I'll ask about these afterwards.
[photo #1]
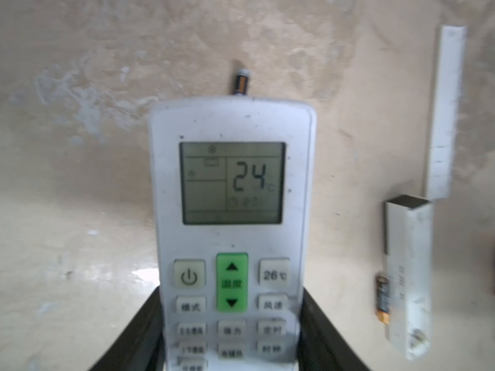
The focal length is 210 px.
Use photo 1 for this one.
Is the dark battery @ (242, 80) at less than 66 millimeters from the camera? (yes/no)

no

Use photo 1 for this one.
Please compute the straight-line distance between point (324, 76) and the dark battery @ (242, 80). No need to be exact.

around 72 millimeters

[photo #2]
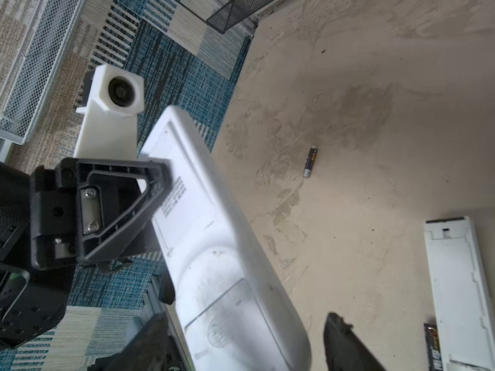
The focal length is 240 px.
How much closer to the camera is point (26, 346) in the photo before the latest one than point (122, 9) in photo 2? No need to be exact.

434 millimeters

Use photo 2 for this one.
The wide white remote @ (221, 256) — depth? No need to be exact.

around 107 millimeters

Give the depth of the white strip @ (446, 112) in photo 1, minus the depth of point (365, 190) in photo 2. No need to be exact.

-55 millimeters

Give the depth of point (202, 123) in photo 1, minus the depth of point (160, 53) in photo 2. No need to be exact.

-547 millimeters

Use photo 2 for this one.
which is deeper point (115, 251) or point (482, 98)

point (482, 98)

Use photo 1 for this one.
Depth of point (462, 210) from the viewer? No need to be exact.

around 255 millimeters

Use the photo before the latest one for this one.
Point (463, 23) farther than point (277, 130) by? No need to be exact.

around 142 millimeters

